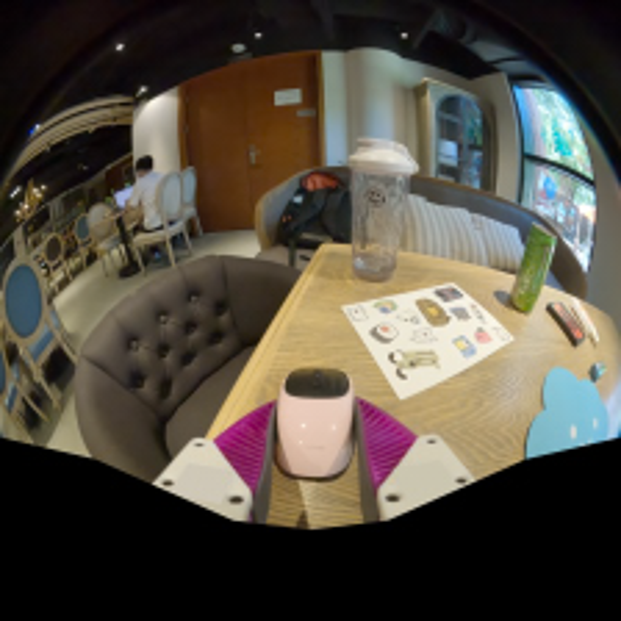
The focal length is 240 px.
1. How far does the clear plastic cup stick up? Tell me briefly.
It's 20.7 centimeters tall.
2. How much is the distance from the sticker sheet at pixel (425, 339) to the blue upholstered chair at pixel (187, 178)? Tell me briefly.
roughly 286.2 centimeters
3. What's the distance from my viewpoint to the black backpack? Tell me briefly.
Close to 108.1 centimeters.
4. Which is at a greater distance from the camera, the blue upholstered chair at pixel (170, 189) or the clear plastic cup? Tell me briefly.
The blue upholstered chair is deeper.
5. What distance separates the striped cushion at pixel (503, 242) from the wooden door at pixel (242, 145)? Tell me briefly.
Straight line: 286.4 centimeters.
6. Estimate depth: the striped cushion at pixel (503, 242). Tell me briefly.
I'd estimate 89.3 centimeters.
